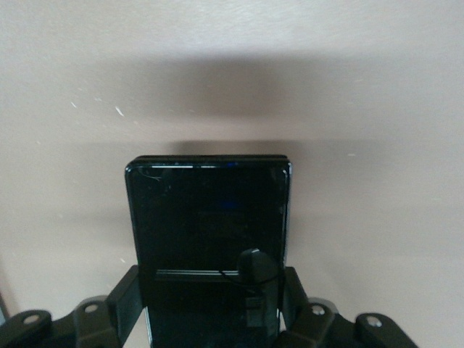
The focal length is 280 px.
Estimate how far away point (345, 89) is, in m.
0.150
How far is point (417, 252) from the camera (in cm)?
18.9
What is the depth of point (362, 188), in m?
0.173
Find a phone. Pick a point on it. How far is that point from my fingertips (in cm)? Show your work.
Where the fingertips would meet: pixel (215, 277), depth ~ 16.4 cm
Phone: pixel (210, 214), depth ~ 12.5 cm
Forward = object depth - fingertip depth = 12.5 - 16.4 = -3.9 cm
Right of the fingertips ~ 0.0 cm
Down from the fingertips ~ -4.2 cm
Distance = sqrt(forward**2 + right**2 + down**2) = sqrt((-3.9)**2 + 0.0**2 + (-4.2)**2) = 5.7 cm
